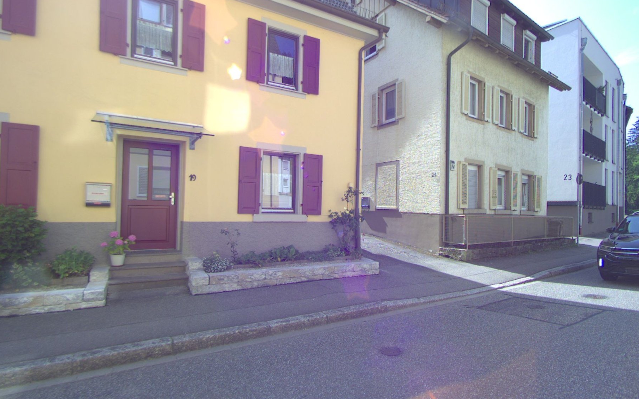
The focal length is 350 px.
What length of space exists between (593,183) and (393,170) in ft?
54.3

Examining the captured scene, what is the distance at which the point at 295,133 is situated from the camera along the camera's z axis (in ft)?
26.6

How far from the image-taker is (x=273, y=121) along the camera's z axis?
7.85m

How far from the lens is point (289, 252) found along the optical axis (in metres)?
7.41

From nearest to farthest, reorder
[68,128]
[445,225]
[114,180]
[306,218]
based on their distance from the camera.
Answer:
1. [68,128]
2. [114,180]
3. [306,218]
4. [445,225]

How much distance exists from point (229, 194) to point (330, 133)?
2.87 m

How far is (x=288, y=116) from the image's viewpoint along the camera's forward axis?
316 inches

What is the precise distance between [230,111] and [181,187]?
1811mm

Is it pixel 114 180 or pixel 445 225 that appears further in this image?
pixel 445 225

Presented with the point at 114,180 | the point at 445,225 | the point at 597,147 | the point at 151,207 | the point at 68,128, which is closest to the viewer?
the point at 68,128

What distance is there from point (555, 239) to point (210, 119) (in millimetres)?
13100

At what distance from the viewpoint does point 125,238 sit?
248 inches

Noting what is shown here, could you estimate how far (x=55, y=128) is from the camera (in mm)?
5872

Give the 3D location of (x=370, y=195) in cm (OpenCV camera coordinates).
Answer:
(195, -16, 1324)

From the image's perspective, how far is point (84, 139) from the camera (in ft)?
19.9

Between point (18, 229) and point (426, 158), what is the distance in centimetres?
976

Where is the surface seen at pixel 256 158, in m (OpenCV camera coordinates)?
(-1.37, -0.86, 7.61)

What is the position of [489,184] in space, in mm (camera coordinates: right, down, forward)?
(6007, -518, 12238)

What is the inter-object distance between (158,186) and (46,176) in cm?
181

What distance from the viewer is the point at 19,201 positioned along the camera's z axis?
5.60m

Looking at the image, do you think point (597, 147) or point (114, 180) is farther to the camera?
point (597, 147)

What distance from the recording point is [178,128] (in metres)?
6.89

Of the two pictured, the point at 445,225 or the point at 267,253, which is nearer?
the point at 267,253
